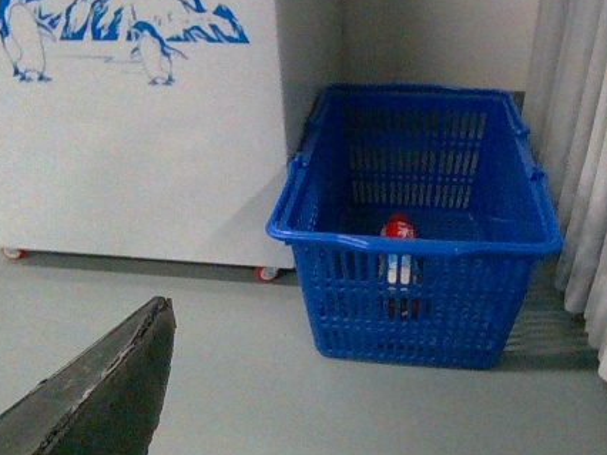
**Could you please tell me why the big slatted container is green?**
The big slatted container is actually blue, not green.

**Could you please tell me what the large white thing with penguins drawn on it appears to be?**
A freezer or cooler on wheels

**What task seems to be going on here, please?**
Possibly picking an item from a container

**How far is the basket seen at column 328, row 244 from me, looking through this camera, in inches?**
26.5 inches

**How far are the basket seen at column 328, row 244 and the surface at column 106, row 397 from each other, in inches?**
23.3 inches

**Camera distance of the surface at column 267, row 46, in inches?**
27.7 inches

